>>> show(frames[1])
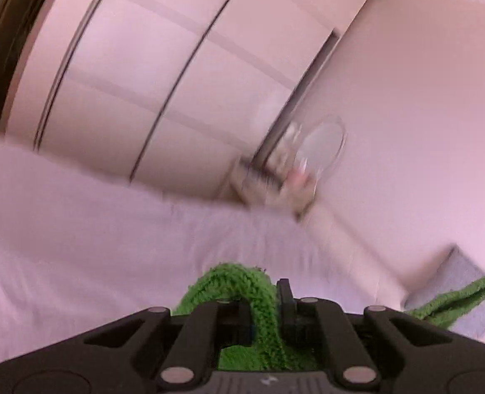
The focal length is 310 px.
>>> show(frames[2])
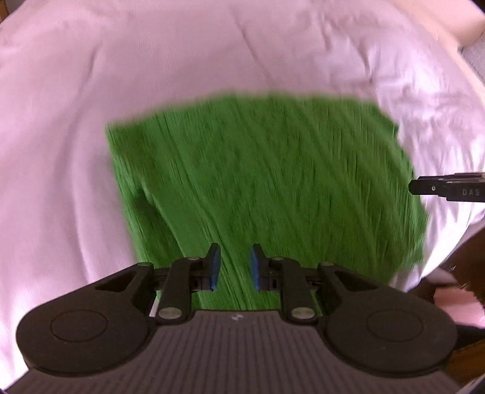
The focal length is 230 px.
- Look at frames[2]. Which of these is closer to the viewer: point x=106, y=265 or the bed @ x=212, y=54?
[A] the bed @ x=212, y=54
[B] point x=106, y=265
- [B] point x=106, y=265
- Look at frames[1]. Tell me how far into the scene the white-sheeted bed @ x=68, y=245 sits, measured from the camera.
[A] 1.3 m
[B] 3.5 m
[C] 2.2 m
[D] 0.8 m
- [D] 0.8 m
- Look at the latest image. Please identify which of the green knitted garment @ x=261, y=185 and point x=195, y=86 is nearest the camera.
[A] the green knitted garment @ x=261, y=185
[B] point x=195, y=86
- [A] the green knitted garment @ x=261, y=185
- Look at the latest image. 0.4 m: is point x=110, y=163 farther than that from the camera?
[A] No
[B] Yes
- [A] No
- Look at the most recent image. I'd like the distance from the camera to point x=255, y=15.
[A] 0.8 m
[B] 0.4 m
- [B] 0.4 m
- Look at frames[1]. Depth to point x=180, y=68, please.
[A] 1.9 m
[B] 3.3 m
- [A] 1.9 m
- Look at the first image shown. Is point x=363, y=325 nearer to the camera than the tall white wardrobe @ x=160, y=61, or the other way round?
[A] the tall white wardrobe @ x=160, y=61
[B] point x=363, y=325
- [B] point x=363, y=325
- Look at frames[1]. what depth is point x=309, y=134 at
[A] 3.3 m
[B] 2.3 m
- [B] 2.3 m
